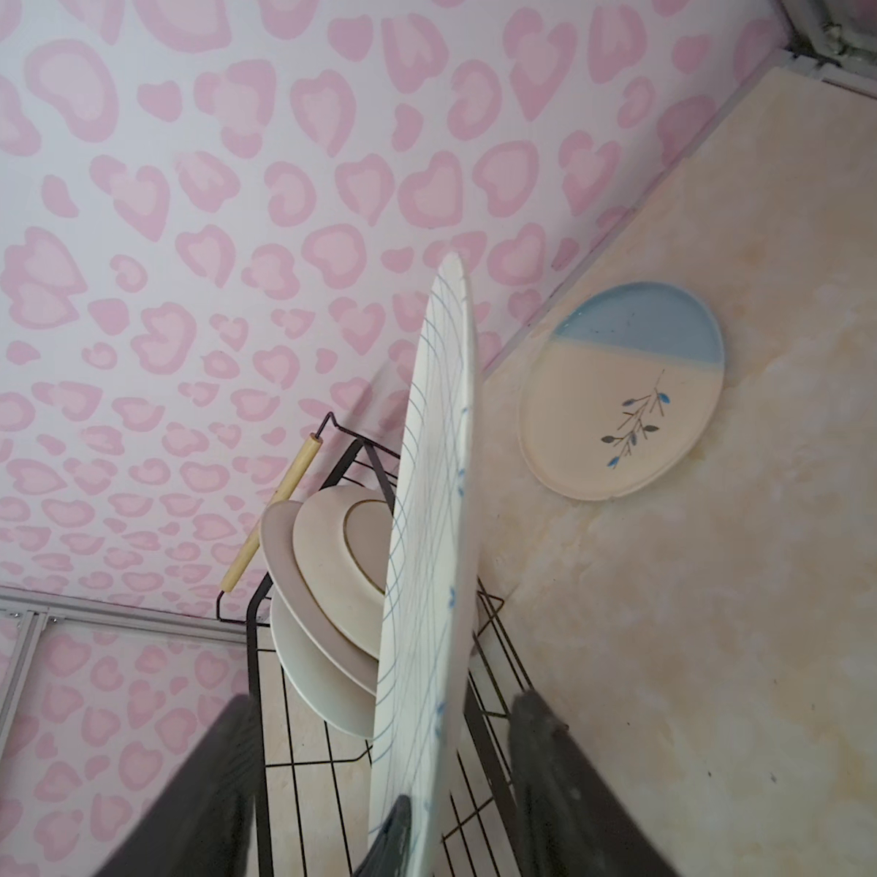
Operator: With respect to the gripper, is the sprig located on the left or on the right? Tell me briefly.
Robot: Should be right.
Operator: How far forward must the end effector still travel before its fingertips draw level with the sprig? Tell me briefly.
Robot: About 36.5 centimeters, forward only.
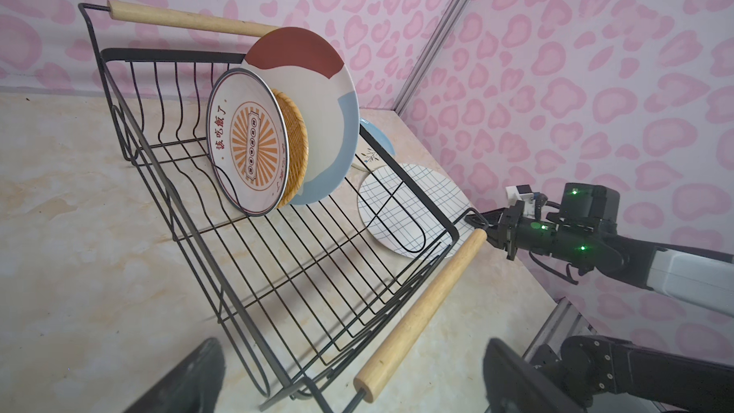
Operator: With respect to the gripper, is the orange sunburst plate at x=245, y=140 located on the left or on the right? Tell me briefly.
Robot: Should be left.
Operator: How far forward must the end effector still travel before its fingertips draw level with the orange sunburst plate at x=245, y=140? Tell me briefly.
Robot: About 35.7 centimeters, forward only.
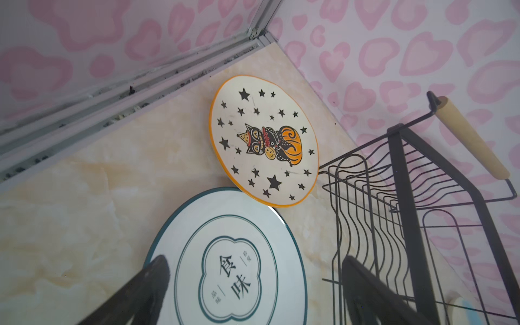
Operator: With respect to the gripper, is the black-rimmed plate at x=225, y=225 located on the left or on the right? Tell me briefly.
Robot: Should be left.
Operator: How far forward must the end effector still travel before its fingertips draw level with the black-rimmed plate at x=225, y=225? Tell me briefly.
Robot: About 12.3 centimeters, forward only.
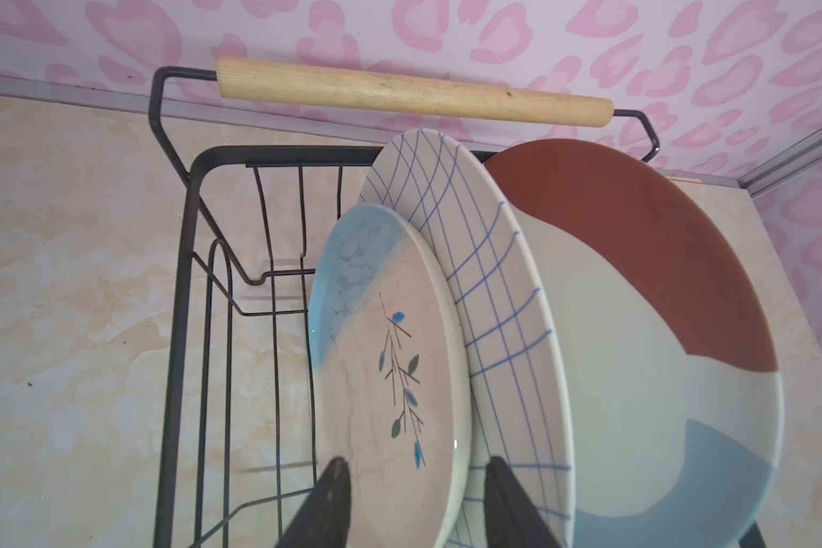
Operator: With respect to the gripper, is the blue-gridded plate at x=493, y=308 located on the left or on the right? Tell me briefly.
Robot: Should be right.
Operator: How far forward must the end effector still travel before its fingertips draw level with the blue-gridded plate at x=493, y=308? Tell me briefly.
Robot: About 4.4 centimeters, forward only.
